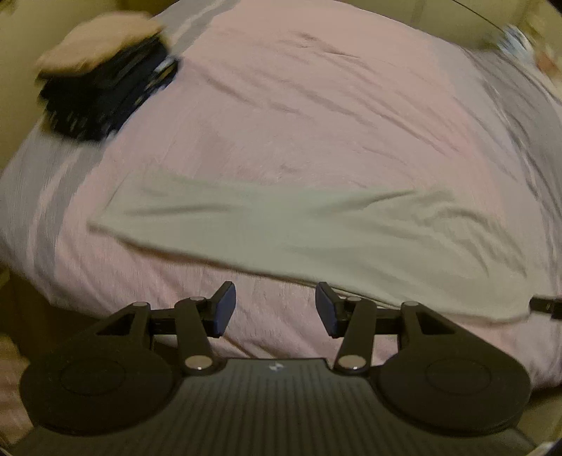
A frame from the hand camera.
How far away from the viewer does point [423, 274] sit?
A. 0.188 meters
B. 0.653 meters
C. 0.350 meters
C. 0.350 meters
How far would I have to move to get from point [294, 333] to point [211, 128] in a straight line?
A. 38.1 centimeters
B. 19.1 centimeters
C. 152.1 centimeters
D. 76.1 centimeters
A. 38.1 centimeters
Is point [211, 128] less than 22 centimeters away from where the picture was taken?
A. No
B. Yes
A. No
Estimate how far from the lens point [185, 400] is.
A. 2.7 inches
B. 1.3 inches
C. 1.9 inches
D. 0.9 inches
C. 1.9 inches
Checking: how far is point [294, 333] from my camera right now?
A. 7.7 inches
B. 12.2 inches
B. 12.2 inches
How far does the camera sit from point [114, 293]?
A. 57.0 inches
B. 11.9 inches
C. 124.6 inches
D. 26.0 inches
B. 11.9 inches
